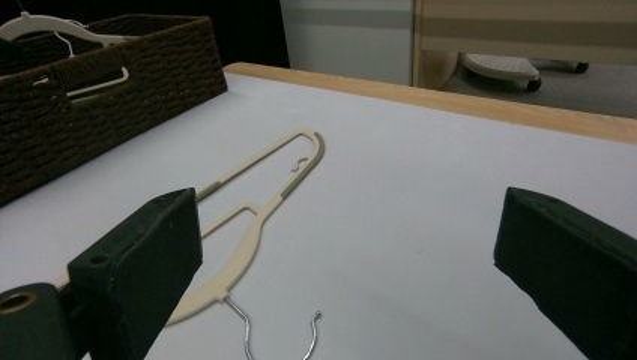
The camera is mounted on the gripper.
What's the depth to the spot at pixel column 470, row 179, in inches? 11.9 in
Could you estimate how far the spot at pixel column 526, row 332 is from the camera, in inches? 7.5 in
How far back is the spot at pixel column 218, row 111 relative to the spot at pixel column 272, row 245, as seen by the camera, in inches? 8.9 in
What distance is the spot at pixel column 218, row 99 from the camera at, in inches? 21.3 in
How much farther off is the spot at pixel column 403, row 92 than the spot at pixel column 627, row 182, in inches? 9.2 in
Could you work out the distance between the spot at pixel column 470, row 179 and the spot at pixel column 218, row 99, in inches? 16.1 in
